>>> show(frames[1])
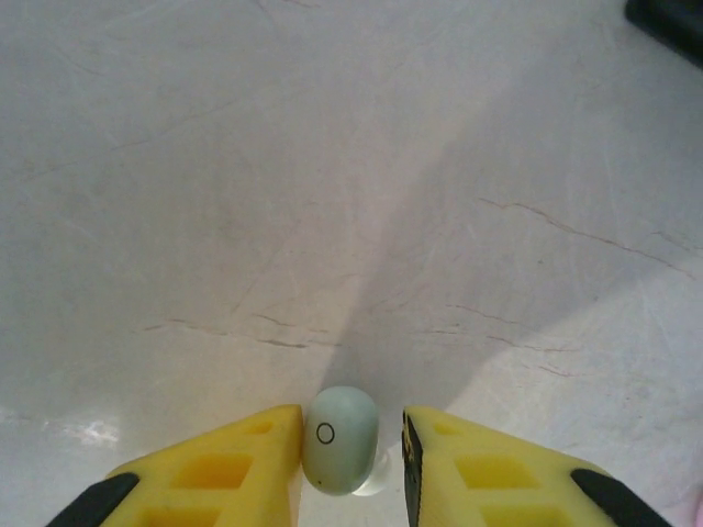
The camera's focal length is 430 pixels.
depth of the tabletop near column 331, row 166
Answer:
8.7 cm
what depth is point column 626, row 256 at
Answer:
11.3 cm
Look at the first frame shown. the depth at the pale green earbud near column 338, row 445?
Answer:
8.6 cm
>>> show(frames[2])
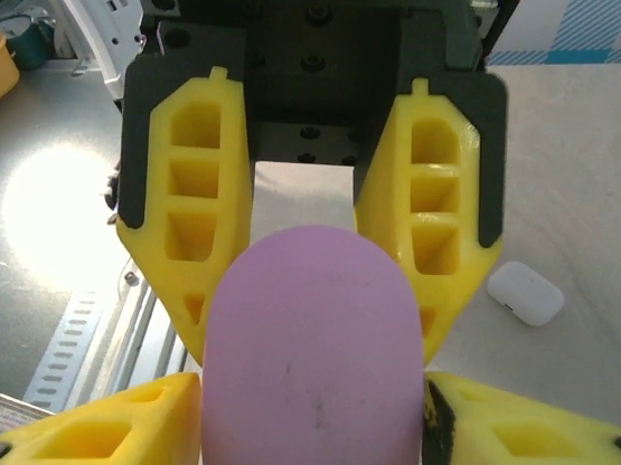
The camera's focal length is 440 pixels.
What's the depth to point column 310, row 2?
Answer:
10.1 cm
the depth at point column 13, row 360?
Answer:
39.4 cm
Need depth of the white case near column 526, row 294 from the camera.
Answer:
38.3 cm
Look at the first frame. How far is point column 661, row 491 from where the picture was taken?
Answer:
13.6 cm
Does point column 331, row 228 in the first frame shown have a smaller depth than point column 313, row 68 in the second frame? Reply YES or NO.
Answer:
YES
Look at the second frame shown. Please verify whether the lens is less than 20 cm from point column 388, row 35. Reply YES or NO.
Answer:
YES
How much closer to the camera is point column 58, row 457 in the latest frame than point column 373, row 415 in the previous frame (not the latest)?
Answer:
2.6 cm
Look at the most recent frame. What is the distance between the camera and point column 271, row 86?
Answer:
12.4 cm
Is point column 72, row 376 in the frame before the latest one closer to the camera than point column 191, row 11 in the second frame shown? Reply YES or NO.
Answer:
YES
